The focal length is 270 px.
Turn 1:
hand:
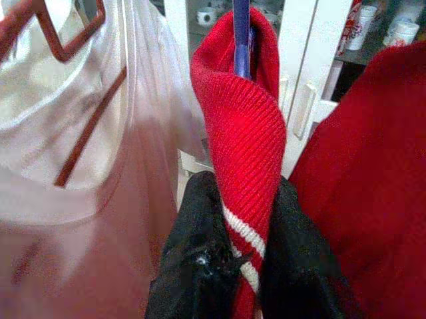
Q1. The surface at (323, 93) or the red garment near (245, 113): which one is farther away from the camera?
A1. The surface at (323, 93)

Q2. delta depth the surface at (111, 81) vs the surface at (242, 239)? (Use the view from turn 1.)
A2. 19.3 centimetres

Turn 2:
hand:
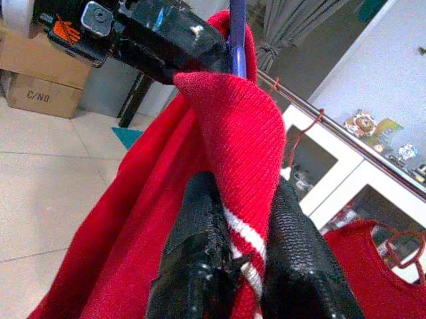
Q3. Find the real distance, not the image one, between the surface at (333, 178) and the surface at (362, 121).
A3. 33.9 centimetres

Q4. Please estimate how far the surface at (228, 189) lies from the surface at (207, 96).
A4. 2.9 centimetres

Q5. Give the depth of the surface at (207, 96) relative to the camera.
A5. 7.6 centimetres

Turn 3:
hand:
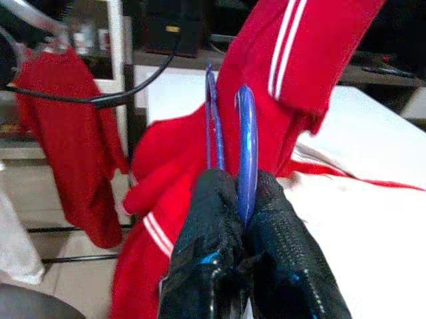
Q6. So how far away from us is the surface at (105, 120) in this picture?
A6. 60.6 centimetres

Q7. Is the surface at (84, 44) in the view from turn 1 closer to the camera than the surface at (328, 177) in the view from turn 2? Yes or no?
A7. Yes

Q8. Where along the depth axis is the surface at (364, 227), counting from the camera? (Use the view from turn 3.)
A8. 22.2 centimetres

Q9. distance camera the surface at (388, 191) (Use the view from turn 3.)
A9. 26.5 centimetres

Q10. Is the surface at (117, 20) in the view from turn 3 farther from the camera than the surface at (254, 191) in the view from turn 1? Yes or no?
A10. Yes

